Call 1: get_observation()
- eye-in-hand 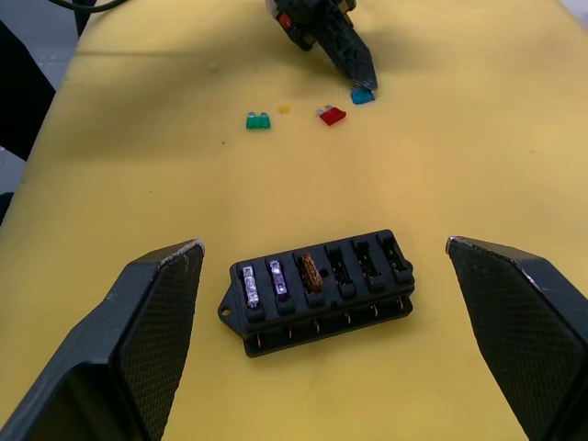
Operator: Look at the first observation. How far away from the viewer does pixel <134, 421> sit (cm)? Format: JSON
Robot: {"result_cm": 6.3}
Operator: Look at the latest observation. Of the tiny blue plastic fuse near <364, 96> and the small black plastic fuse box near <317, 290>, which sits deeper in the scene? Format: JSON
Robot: {"result": "tiny blue plastic fuse"}
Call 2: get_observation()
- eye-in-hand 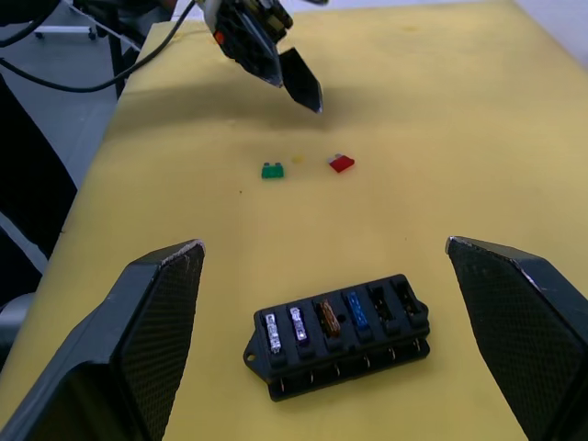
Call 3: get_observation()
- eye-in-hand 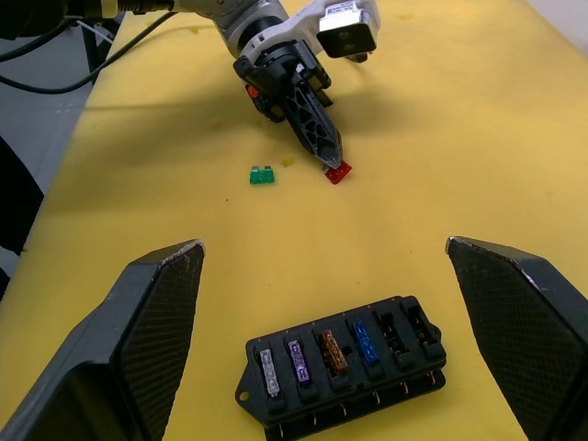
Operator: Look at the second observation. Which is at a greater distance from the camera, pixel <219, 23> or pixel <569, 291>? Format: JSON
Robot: {"result": "pixel <219, 23>"}
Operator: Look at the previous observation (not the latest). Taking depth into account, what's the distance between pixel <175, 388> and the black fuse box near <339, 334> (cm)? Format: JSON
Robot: {"result_cm": 12.1}
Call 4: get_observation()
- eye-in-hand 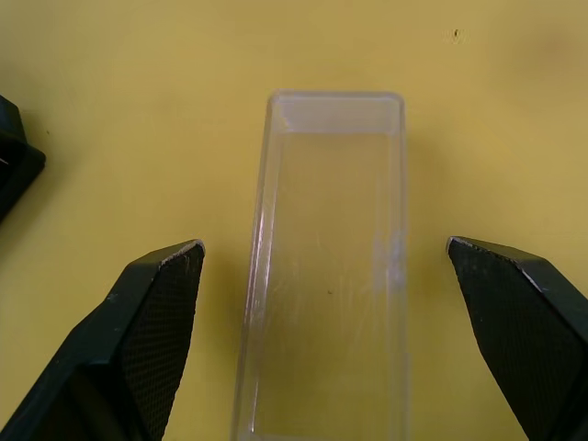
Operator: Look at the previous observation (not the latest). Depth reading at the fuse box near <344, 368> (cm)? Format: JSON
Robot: {"result_cm": 16.0}
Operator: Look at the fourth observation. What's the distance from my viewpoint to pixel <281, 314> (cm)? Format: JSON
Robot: {"result_cm": 9.8}
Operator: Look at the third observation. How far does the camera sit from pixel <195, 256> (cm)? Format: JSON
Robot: {"result_cm": 10.0}
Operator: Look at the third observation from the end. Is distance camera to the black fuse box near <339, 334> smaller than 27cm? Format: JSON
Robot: {"result": true}
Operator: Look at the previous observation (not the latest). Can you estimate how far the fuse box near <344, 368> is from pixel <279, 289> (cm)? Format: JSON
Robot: {"result_cm": 7.1}
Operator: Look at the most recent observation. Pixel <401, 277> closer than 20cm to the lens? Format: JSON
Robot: {"result": true}
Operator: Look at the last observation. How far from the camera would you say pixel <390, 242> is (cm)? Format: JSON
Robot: {"result_cm": 10.2}
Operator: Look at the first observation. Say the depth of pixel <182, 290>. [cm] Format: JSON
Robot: {"result_cm": 8.6}
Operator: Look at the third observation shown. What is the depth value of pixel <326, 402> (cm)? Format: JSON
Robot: {"result_cm": 15.8}
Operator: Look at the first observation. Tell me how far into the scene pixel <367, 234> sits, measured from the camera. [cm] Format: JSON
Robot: {"result_cm": 19.8}
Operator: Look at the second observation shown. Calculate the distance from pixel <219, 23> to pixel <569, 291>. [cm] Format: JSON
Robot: {"result_cm": 31.6}
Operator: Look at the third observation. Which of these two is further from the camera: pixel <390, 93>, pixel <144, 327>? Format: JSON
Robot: {"result": "pixel <390, 93>"}
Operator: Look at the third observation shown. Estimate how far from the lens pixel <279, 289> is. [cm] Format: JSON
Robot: {"result_cm": 22.0}
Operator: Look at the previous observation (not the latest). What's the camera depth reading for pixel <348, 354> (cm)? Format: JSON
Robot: {"result_cm": 17.4}
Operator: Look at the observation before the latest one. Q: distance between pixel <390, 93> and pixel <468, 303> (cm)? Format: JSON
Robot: {"result_cm": 28.8}
